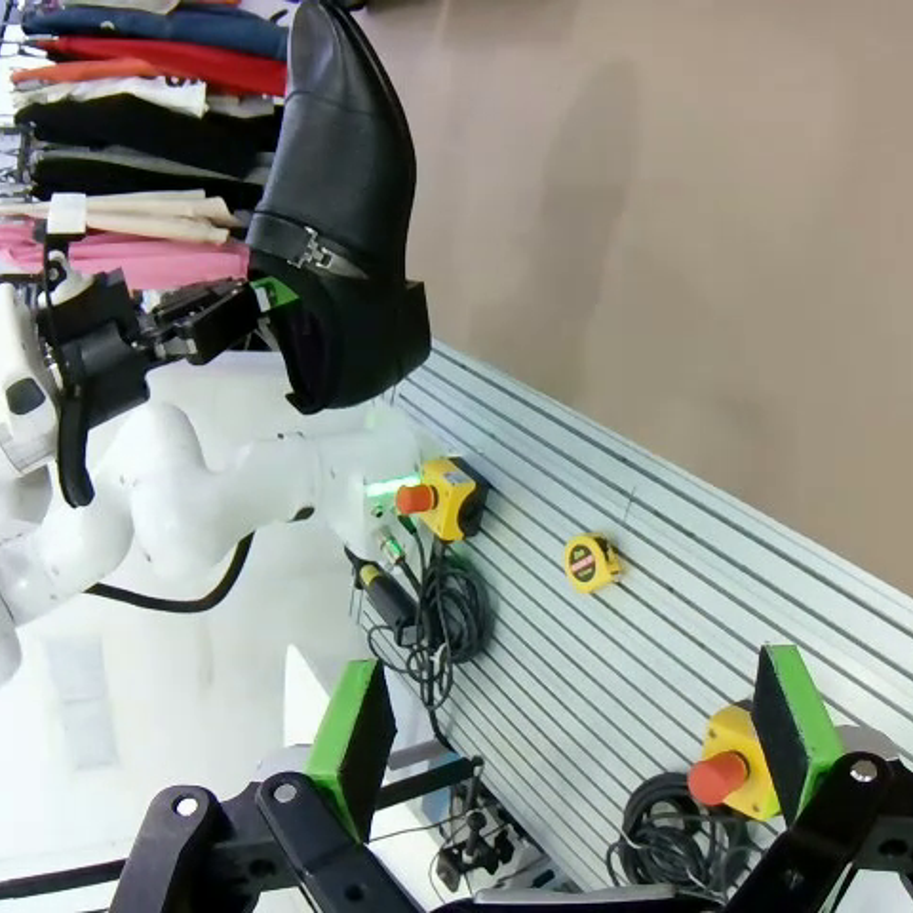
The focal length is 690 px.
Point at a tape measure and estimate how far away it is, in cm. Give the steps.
Pixel: (590, 558)
Edges: (578, 535), (604, 587)
Size in pixels = sqrt((604 - 578)^2 + (587 - 535)^2) = 58 px
Physical size: about 6.1 cm
Depth = focal length * physical size / size in pixels = 690 * 6.1 / 58 = 72.6 cm
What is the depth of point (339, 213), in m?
0.382
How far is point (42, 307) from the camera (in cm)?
31.8
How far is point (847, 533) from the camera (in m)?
0.377
